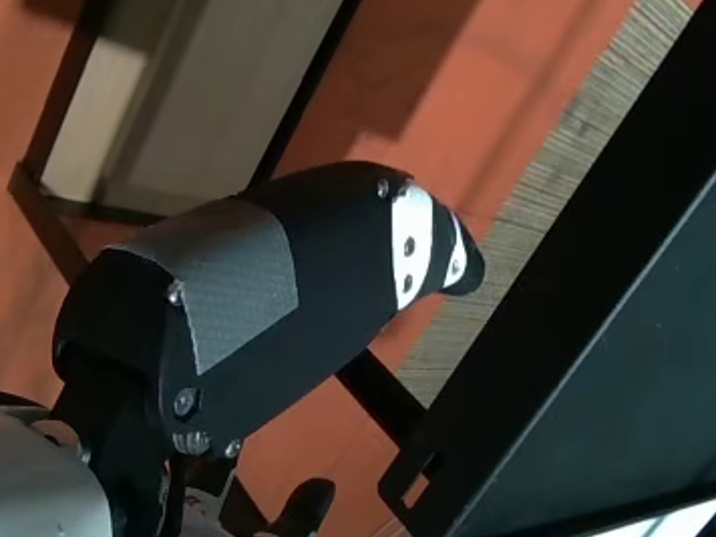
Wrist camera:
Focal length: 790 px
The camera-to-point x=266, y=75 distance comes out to 15.2in.
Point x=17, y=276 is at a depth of 14.3in.
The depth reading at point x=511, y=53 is 19.4in.
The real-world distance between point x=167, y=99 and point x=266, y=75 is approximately 2.1in.
